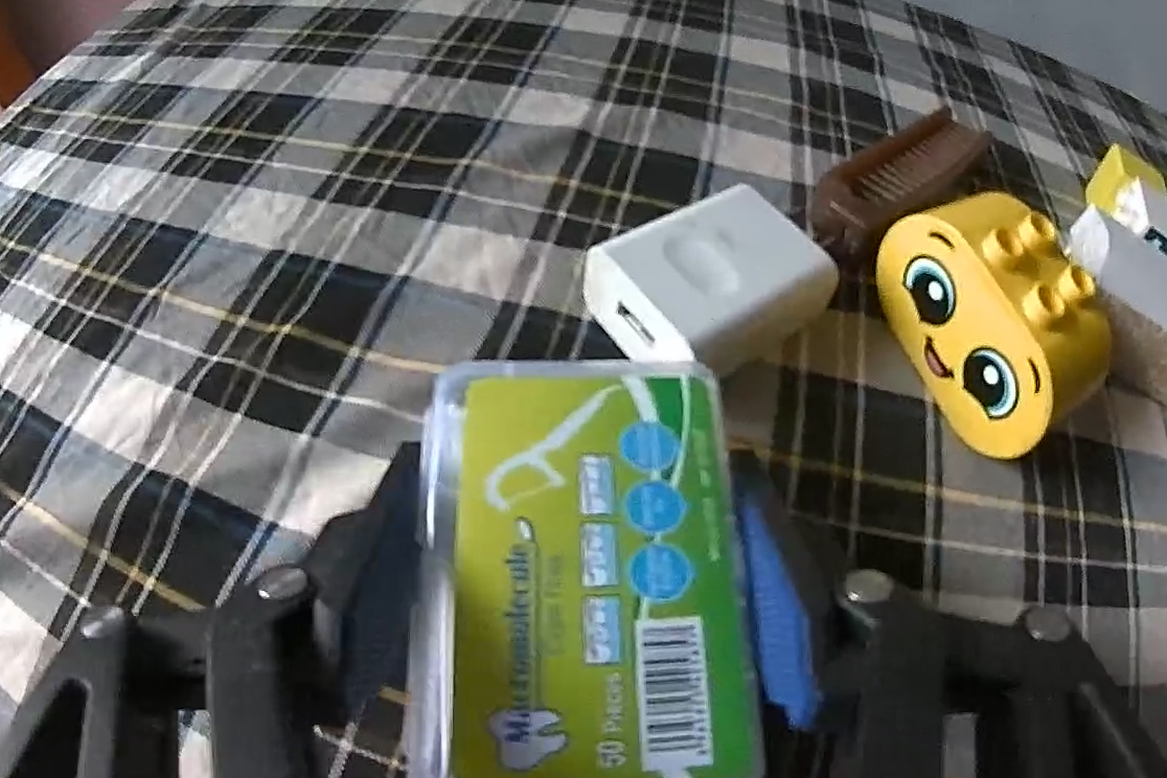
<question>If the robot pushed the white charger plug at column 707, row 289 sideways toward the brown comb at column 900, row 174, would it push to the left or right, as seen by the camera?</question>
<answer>right</answer>
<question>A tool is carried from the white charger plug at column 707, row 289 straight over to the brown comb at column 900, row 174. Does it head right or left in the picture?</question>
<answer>right</answer>
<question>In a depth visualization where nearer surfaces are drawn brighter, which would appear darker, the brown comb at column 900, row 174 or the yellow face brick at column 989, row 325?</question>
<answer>the brown comb</answer>
